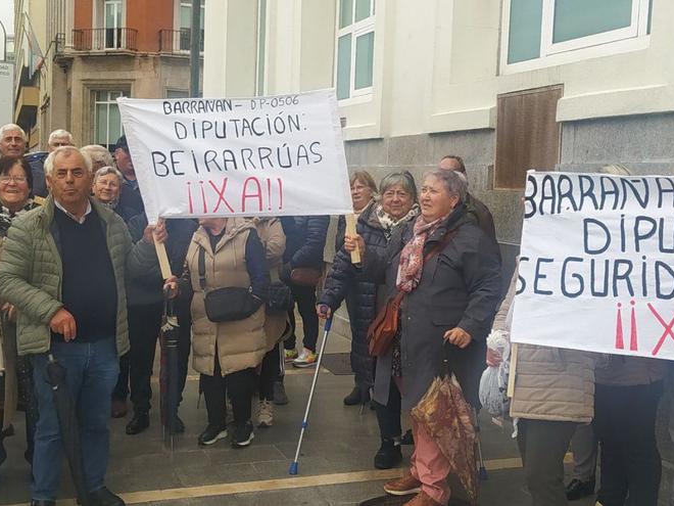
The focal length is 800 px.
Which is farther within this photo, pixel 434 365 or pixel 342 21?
pixel 342 21

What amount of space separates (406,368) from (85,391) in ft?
5.80

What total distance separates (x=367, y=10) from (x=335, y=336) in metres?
4.13

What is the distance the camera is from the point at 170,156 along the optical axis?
16.2ft

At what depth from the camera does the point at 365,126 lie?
31.1 ft

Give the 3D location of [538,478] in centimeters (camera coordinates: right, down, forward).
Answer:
(91, 102, 361)

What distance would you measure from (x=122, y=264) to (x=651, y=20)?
381 cm

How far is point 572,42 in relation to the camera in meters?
6.27

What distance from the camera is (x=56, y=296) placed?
4.11 m

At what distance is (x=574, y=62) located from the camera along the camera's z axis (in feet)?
19.5

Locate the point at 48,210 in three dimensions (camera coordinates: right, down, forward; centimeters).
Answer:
(-148, -22, 412)

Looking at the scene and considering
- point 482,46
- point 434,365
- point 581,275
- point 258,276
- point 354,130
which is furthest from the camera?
point 354,130

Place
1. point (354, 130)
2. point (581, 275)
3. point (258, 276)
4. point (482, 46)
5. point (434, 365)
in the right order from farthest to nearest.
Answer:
1. point (354, 130)
2. point (482, 46)
3. point (258, 276)
4. point (434, 365)
5. point (581, 275)

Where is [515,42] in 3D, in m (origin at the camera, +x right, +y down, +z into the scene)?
(1.60, -1.89, 7.16)

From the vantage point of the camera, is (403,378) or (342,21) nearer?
(403,378)

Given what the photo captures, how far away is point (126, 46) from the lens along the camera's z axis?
101 feet

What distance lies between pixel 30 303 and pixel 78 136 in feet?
95.4

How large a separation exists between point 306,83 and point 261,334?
20.9 ft

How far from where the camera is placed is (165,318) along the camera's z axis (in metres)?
5.27

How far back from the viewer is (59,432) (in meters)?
4.24

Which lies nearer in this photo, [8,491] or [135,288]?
[8,491]

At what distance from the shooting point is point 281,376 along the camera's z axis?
22.1ft

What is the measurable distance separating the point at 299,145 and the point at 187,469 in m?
2.15
